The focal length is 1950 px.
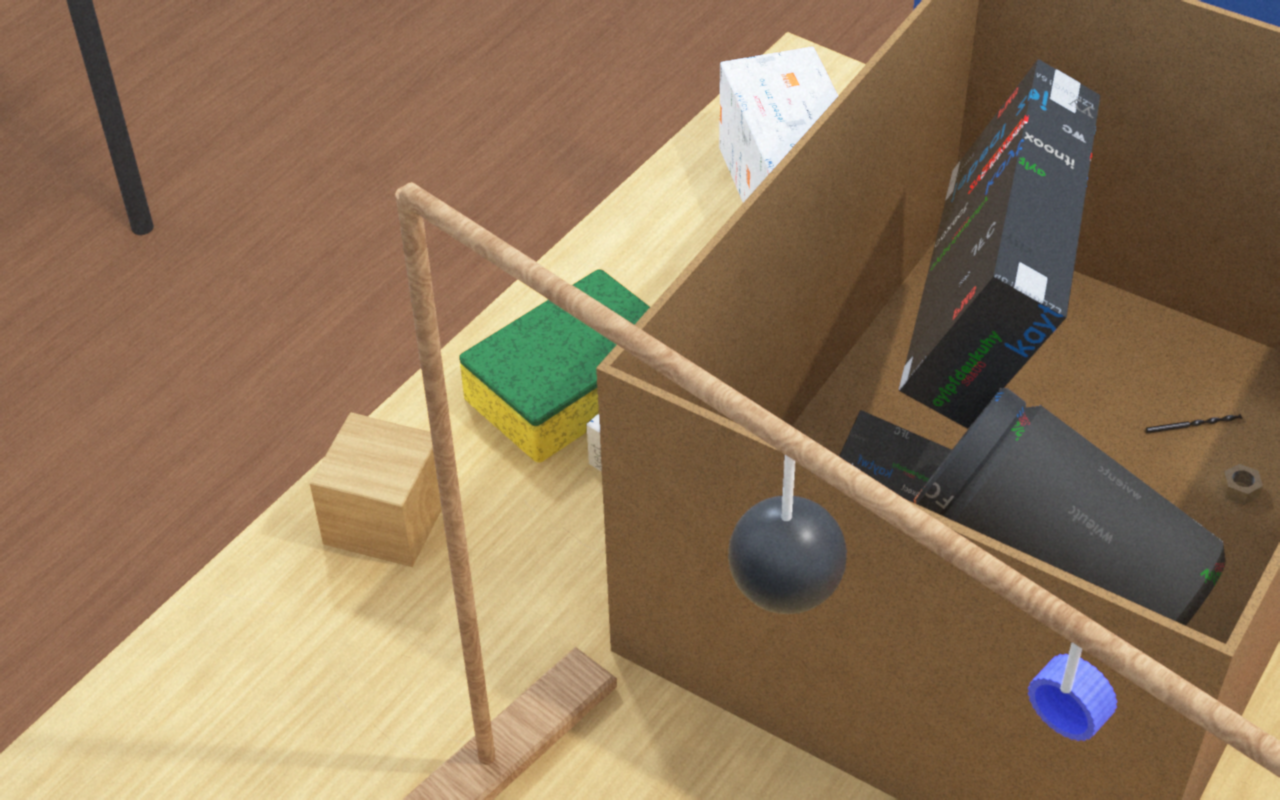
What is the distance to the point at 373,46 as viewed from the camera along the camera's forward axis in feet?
8.83

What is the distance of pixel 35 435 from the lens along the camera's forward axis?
2.21 m

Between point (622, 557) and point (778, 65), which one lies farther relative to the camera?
point (778, 65)

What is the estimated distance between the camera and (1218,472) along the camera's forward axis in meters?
1.11

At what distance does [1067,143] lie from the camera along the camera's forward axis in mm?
990

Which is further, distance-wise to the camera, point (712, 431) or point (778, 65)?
point (778, 65)

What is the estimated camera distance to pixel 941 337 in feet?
3.03

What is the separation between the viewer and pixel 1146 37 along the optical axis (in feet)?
3.56

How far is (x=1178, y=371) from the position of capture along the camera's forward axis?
1.17 metres

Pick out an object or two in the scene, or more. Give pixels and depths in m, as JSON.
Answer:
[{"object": "cap", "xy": [1076, 704], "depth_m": 0.612}]

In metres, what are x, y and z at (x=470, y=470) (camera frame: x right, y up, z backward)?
(-0.098, -0.041, -1.130)

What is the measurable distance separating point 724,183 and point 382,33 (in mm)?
1520

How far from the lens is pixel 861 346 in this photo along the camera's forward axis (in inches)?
46.74

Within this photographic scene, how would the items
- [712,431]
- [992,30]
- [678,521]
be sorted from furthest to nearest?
[992,30] → [678,521] → [712,431]

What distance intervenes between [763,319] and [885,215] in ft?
0.49

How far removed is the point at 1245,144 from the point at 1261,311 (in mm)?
119

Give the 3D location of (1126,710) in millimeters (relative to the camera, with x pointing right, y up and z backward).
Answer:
(207, -132, -828)

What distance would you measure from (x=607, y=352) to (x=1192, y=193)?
354 mm
